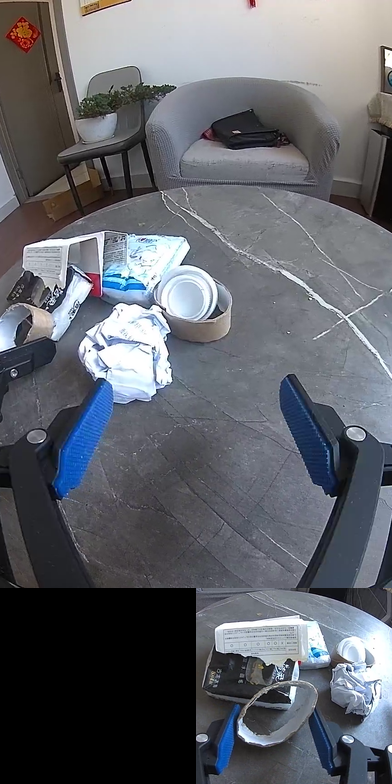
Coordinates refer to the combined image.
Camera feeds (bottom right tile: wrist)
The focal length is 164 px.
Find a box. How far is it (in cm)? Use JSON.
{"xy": [262, 640], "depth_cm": 12.6}
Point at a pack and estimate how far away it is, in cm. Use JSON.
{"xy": [233, 680], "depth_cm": 12.5}
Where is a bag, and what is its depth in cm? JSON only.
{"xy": [317, 648], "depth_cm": 17.3}
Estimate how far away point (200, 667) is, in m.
0.154
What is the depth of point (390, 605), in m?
0.873
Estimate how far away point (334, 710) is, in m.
0.142
